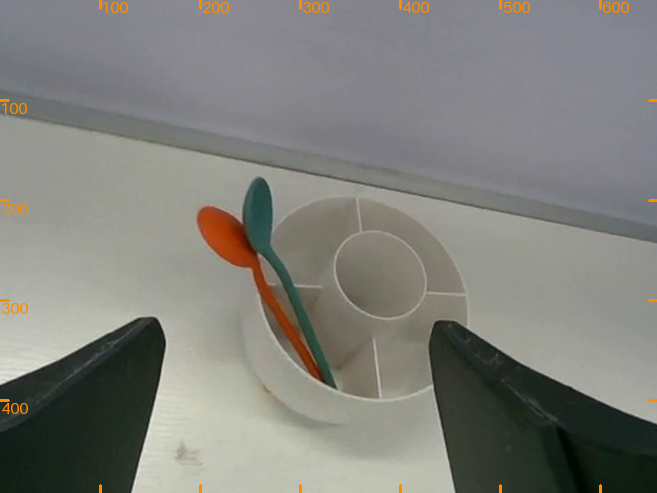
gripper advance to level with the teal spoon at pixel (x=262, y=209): 15.3 cm
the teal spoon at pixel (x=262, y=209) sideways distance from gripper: 2.7 cm left
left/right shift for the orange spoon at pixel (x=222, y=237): 5.0 cm left
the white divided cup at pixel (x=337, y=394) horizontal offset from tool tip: 1.7 cm right
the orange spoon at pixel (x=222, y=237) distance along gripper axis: 13.9 cm
